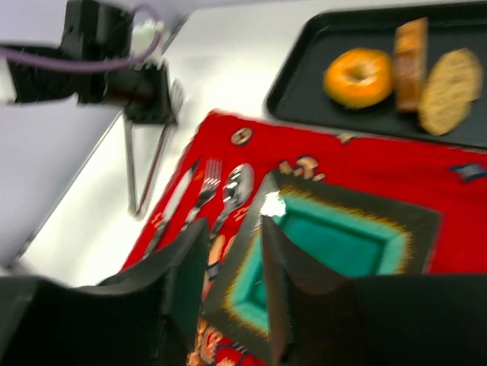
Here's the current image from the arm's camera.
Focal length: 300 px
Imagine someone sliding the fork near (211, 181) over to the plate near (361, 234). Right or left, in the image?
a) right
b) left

a) right

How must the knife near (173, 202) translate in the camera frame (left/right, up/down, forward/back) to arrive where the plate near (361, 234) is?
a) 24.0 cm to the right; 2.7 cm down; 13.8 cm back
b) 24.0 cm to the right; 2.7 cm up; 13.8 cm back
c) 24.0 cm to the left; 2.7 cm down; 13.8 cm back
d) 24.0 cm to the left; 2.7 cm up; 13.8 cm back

a) 24.0 cm to the right; 2.7 cm down; 13.8 cm back

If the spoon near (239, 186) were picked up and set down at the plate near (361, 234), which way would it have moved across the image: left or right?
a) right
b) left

a) right

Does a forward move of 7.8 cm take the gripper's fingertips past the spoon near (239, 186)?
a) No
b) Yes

a) No

